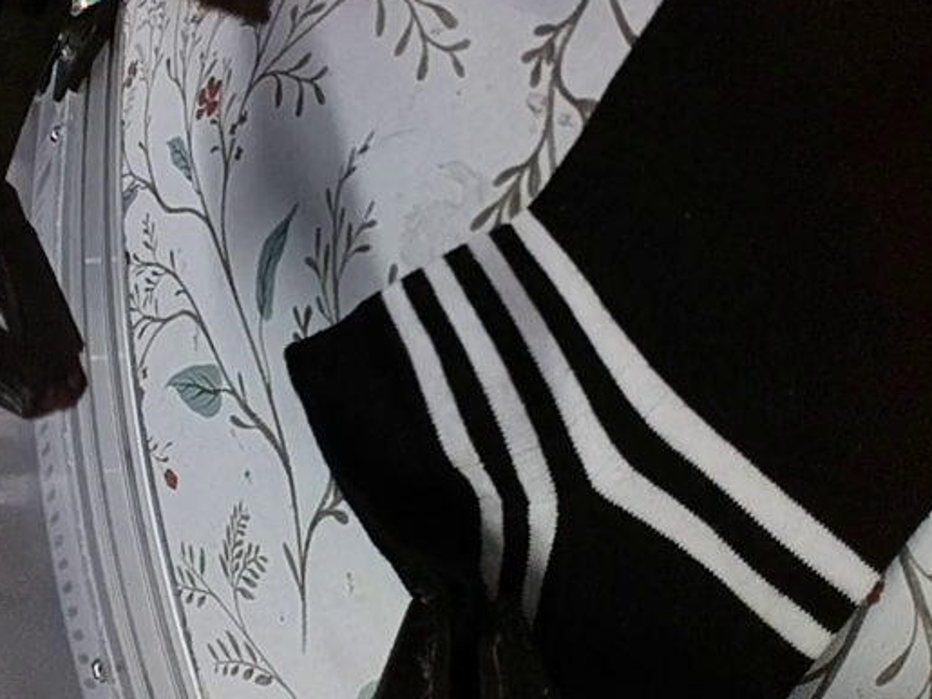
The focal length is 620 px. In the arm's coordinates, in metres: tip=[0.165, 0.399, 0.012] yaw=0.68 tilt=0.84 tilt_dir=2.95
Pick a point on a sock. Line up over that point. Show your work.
Sock: pixel (663, 415)
Spot straight below the gripper: (477, 614)
Offset right in the image ≈ 0.032 m
Offset up in the image ≈ 0.033 m
Image right, in the arm's axes = (cos(yaw), sin(yaw)) = (cos(0.68), sin(0.68)) = (0.778, 0.629)
Image up, in the arm's axes = (-sin(yaw), cos(yaw)) = (-0.629, 0.778)
Move = offset right × image right + offset up × image up = 0.032 × (0.778, 0.629) + 0.033 × (-0.629, 0.778) = (0.004, 0.046) m
Target = tip + move = (0.165, 0.399) + (0.004, 0.046) = (0.169, 0.445) m
Distance to move = √(0.004² + 0.046²) = 0.046 m
Lined up to begin with (within 0.02 m)? 0.046 ≥ 0.02, so no
